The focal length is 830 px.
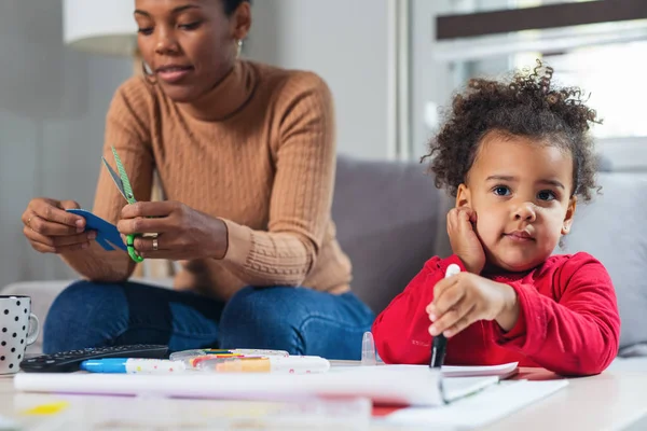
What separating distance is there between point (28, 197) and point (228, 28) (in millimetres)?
1317

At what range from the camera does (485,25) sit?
2371 mm

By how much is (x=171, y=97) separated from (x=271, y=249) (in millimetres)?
319

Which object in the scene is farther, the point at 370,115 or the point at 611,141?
the point at 370,115

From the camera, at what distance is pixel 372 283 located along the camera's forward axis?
174cm

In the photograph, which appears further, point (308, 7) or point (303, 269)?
point (308, 7)

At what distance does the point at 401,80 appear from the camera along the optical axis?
2.52m

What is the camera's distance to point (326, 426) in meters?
0.53

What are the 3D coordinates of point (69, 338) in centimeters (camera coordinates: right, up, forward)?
(-39, -19, 127)

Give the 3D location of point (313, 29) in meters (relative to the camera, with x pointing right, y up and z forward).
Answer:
(-0.03, 0.59, 2.63)

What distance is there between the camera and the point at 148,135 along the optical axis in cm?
153

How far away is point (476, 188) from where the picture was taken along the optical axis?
985 millimetres

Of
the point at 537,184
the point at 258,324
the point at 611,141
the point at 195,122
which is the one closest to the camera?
the point at 537,184

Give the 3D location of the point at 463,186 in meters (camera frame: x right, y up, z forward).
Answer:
(0.17, 0.03, 1.02)

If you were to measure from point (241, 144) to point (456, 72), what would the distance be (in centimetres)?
121

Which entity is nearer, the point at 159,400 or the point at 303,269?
the point at 159,400

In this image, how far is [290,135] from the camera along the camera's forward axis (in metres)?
1.47

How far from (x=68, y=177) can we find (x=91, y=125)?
18 centimetres

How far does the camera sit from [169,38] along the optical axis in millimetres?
1363

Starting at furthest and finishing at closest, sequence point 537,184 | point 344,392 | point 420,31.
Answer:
point 420,31 > point 537,184 > point 344,392

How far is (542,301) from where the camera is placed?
0.80 metres

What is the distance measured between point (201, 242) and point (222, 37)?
0.42 m

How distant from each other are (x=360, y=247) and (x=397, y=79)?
35.4 inches
